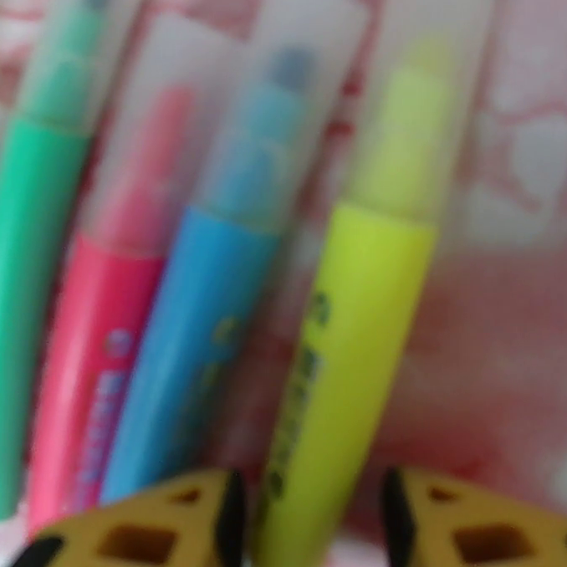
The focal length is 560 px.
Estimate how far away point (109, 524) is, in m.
0.067
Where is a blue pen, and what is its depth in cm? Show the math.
Position in the image: (310, 27)
Edges: (178, 229), (271, 264)
Apparent size = √((271 − 178)² + (264 − 229)²) = 99 px
Physical size ≈ 1.4 cm
Distance = focal length × physical size ÷ apparent size = 560 × 1.4 ÷ 99 = 7.9 cm
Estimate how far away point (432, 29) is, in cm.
8.1
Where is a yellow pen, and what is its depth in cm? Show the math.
Position in the image: (436, 12)
Edges: (310, 297), (411, 323)
Apparent size = √((411 − 310)² + (323 − 297)²) = 104 px
Physical size ≈ 1.5 cm
Distance = focal length × physical size ÷ apparent size = 560 × 1.5 ÷ 104 = 8.1 cm
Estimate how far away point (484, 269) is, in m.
0.085
